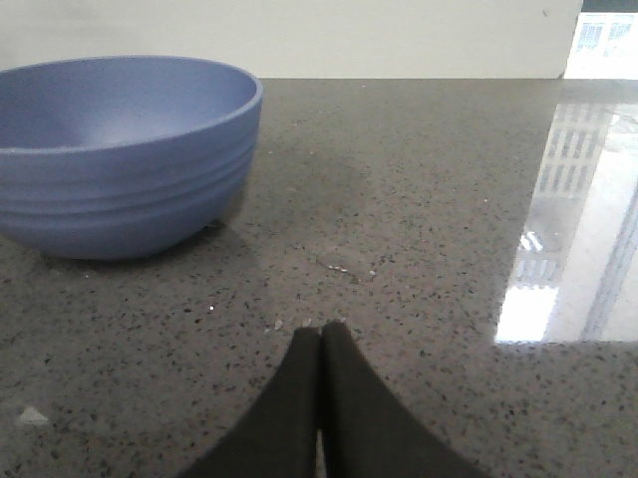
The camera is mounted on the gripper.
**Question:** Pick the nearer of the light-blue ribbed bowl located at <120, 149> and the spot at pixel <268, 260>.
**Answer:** The light-blue ribbed bowl located at <120, 149>.

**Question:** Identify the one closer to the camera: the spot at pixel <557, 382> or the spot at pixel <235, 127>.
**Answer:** The spot at pixel <557, 382>.

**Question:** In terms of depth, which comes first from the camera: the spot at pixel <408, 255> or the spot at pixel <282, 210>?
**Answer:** The spot at pixel <408, 255>.

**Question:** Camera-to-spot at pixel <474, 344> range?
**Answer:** 194 millimeters.

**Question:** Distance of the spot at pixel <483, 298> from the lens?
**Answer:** 218 millimeters.

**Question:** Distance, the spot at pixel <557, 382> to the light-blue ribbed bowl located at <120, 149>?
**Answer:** 181 millimeters.

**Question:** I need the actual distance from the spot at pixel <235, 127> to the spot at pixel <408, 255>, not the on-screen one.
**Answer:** 105 millimeters.

